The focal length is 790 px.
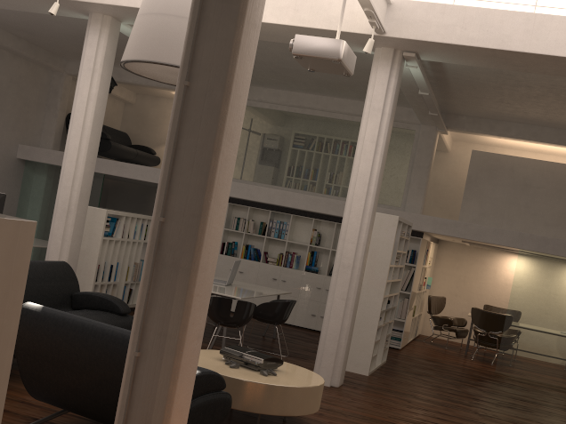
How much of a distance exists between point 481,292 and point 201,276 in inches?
654

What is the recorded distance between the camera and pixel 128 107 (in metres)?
24.2

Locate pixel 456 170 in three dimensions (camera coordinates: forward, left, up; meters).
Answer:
(21.36, -4.67, 1.12)

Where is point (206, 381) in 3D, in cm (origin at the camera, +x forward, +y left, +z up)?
(680, 67, -148)

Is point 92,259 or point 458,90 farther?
point 458,90

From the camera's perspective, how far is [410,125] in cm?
1793

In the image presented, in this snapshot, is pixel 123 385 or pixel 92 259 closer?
pixel 123 385

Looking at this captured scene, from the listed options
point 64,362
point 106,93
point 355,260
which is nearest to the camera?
point 64,362

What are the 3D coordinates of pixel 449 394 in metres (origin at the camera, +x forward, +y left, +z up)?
(12.70, -2.71, -2.97)

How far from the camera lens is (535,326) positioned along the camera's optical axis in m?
16.3

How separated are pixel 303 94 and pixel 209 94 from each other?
43.6ft

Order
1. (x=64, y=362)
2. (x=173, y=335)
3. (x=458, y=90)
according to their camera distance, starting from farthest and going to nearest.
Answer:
(x=458, y=90)
(x=64, y=362)
(x=173, y=335)

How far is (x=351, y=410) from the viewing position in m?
10.1

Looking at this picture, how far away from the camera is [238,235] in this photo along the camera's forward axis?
18.6m

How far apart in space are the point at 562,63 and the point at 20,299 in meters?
8.21

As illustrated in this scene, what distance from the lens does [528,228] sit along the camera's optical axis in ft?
57.4

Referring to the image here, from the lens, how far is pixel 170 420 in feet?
17.7

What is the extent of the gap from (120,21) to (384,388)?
732 centimetres

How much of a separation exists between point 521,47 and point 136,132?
1560cm

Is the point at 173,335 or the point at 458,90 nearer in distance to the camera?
the point at 173,335

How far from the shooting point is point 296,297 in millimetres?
17768

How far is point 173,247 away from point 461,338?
15.1 metres

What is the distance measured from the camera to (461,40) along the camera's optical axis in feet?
34.7
